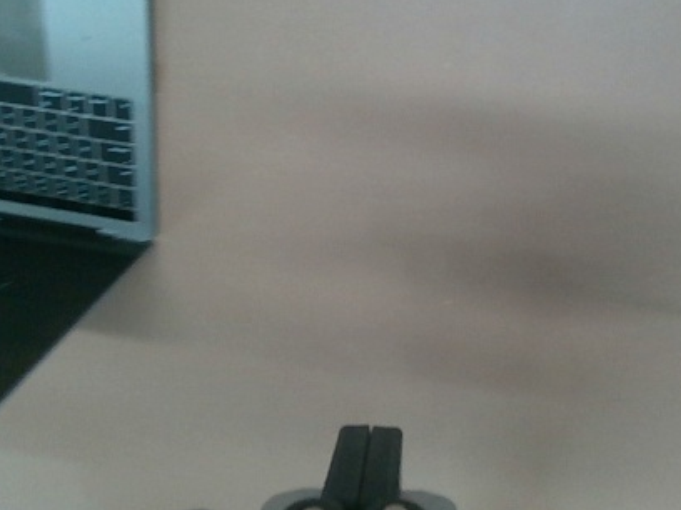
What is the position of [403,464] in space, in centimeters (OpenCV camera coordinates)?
(5.9, 19.5, 60.4)

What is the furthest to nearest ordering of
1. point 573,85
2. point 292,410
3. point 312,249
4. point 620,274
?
point 292,410, point 312,249, point 620,274, point 573,85

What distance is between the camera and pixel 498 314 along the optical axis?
1.726 feet

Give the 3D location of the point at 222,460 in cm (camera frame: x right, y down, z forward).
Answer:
(-11.3, 20.0, 65.1)

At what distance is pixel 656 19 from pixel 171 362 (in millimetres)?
497

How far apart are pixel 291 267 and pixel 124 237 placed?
0.475ft

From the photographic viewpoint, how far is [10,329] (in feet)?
1.55

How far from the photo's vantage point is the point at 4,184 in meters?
0.58

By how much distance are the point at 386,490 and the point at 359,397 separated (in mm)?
462

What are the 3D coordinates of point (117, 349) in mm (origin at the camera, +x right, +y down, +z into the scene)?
(-204, 87, 628)

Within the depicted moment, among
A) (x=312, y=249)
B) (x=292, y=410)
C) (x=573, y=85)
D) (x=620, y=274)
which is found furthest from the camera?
(x=292, y=410)

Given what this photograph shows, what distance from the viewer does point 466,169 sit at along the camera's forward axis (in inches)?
19.16

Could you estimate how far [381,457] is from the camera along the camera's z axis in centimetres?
14.3

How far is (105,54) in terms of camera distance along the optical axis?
0.51 m

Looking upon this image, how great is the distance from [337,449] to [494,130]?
0.37 meters

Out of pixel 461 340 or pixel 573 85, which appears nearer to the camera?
pixel 573 85

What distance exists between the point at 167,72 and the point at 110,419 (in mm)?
348

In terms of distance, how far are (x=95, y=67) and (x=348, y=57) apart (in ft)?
0.65

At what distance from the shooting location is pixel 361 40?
0.47m

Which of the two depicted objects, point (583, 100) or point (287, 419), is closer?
point (583, 100)

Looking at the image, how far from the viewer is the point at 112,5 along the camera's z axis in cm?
49.2

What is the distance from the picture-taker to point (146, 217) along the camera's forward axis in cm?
55.9
